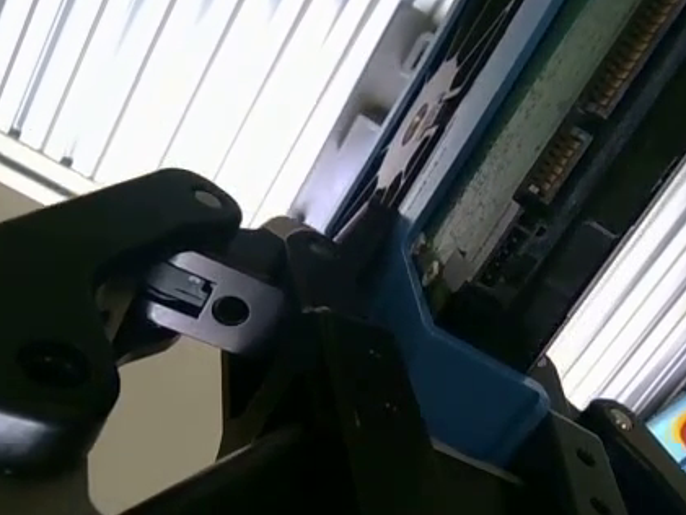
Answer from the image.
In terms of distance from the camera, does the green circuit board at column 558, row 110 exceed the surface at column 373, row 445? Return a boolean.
true

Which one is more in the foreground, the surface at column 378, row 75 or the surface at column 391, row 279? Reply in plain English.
In the depth comparison of the surface at column 378, row 75 and the surface at column 391, row 279, the closer one is the surface at column 391, row 279.

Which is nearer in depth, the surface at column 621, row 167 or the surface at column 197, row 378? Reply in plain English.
Of the surface at column 197, row 378 and the surface at column 621, row 167, the one nearer the lens is the surface at column 621, row 167.

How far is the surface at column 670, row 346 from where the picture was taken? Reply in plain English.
The distance from the camera to the surface at column 670, row 346 is 53.2 cm.

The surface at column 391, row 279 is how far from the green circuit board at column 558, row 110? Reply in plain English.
The surface at column 391, row 279 lies at a distance from the green circuit board at column 558, row 110 of about 4.4 cm.

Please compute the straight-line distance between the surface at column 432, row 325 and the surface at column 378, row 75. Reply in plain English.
The surface at column 378, row 75 lies at a distance from the surface at column 432, row 325 of about 38.9 cm.

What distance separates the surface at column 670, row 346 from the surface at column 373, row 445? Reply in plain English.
The 3D distance between the surface at column 670, row 346 and the surface at column 373, row 445 comes to 53.6 cm.

